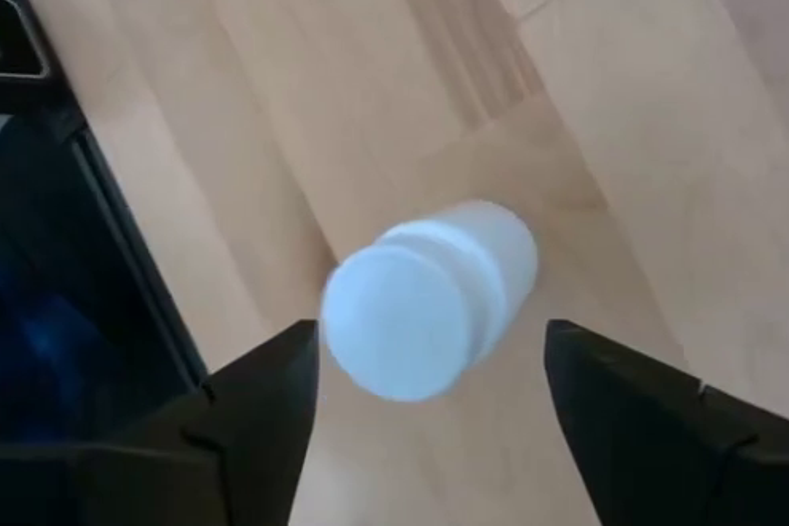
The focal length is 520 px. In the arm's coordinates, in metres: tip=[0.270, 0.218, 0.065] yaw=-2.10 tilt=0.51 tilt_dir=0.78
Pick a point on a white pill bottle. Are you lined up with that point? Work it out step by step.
White pill bottle: at (426, 298)
Spot straight below the gripper: (430, 338)
Error right in the picture ≈ 0.000 m
Error up in the picture ≈ 0.009 m
Picture right, in the arm's axes = (cos(yaw), sin(yaw)) = (cos(-2.10), sin(-2.10)) = (-0.505, -0.863)
Picture up, in the arm's axes = (-sin(yaw), cos(yaw)) = (0.863, -0.505)
Move = error right × picture right + error up × picture up = 0.000 × (-0.505, -0.863) + 0.009 × (0.863, -0.505) = (0.008, -0.005) m
Goal = tip + move = (0.270, 0.218) + (0.008, -0.005) = (0.278, 0.213) m
Distance to move = √(0.008² + (-0.005)²) = 0.009 m
Lined up (within 0.02 m)? 0.009 < 0.02, so yes
